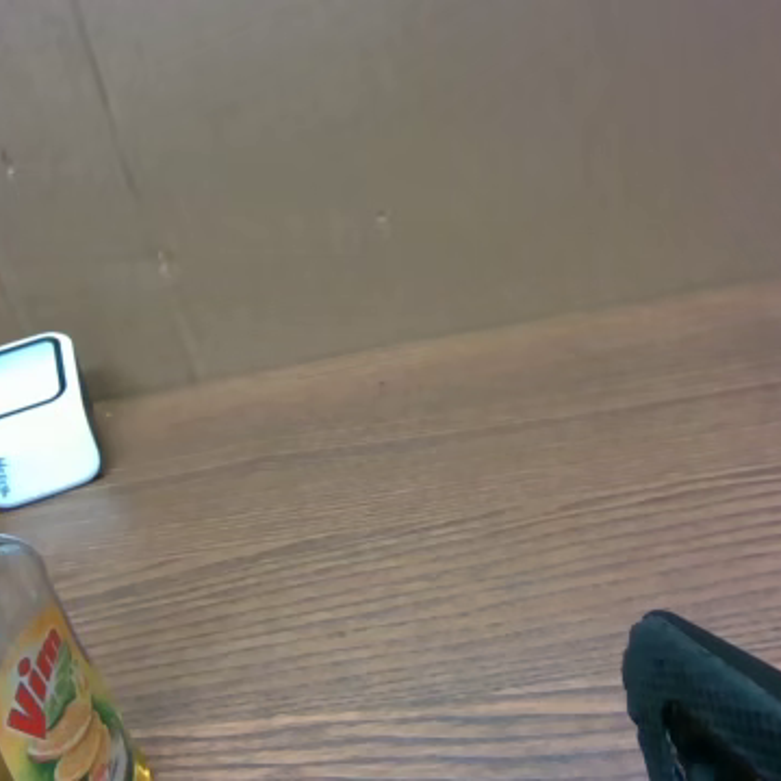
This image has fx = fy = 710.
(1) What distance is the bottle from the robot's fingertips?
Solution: 16.8 centimetres
